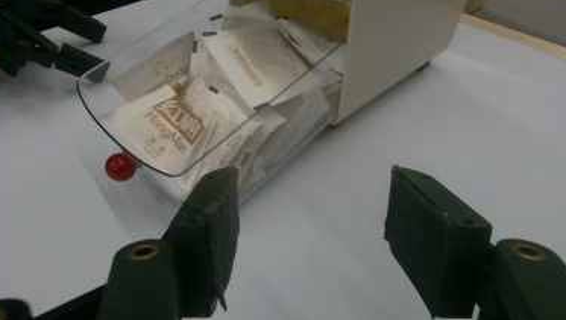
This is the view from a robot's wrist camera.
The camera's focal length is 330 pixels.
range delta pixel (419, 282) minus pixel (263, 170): -12.2 cm
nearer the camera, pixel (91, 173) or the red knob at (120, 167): the red knob at (120, 167)
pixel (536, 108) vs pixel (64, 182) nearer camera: pixel (64, 182)
